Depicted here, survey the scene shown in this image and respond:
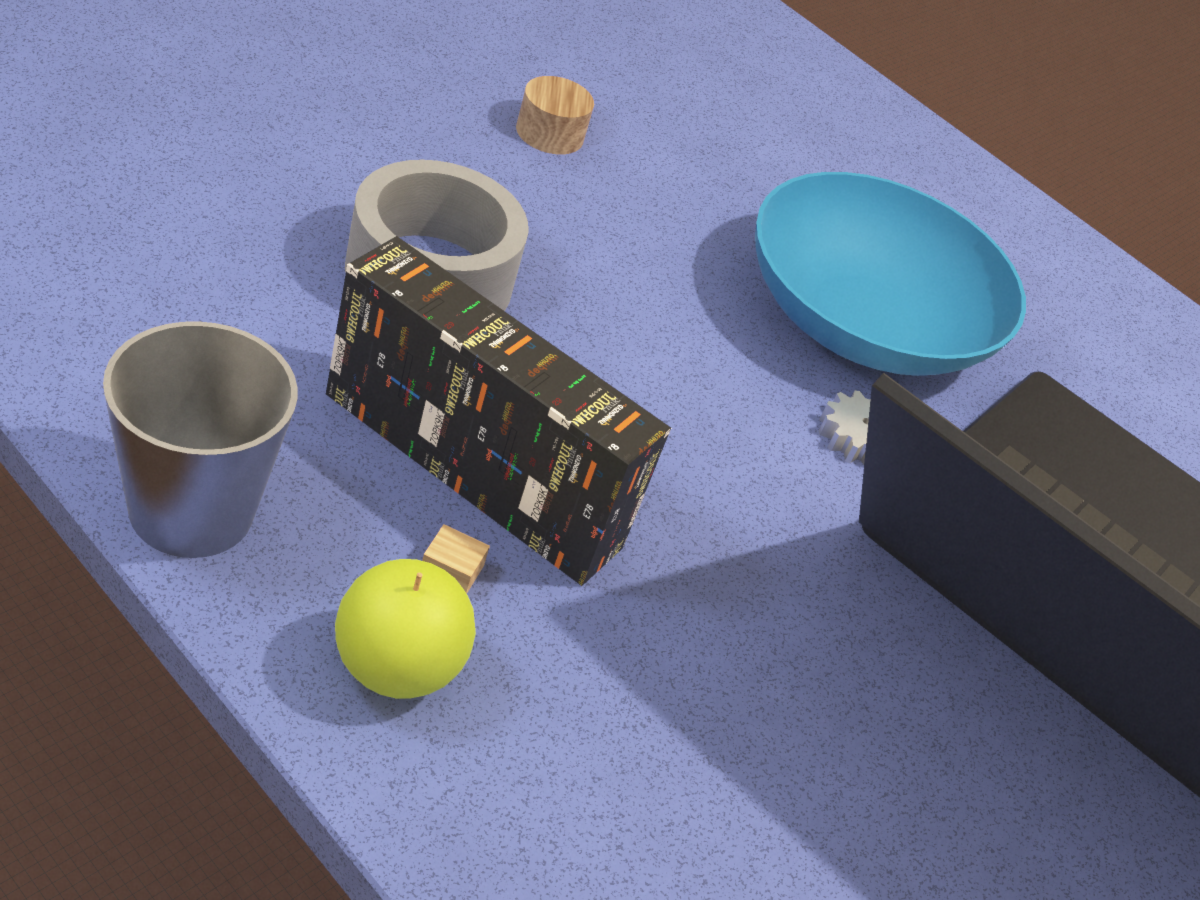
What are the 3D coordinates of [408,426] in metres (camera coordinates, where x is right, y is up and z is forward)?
(-0.100, 0.012, 0.779)

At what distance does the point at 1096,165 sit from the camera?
8.324 feet

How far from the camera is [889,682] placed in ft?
2.52

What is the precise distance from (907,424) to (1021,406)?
30.3 cm

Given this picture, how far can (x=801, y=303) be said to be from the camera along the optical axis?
2.923 ft

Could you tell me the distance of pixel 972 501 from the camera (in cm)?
67.5

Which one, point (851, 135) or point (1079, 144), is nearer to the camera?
point (851, 135)

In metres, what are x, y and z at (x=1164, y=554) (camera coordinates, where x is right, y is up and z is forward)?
(0.328, -0.061, 0.870)

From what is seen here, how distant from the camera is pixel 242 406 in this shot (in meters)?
0.72

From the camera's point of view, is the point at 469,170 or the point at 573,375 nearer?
the point at 573,375

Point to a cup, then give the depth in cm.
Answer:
[196, 410], 72.7 cm

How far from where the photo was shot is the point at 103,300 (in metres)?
0.82

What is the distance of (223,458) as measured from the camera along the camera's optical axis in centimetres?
65.1

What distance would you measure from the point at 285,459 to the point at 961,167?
2.007 ft

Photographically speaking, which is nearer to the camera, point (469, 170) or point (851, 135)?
point (469, 170)

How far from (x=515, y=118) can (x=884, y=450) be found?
0.44 meters

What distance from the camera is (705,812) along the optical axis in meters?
0.69

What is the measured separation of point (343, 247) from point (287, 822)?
651 mm

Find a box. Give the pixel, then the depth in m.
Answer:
(492, 408), 0.733 m
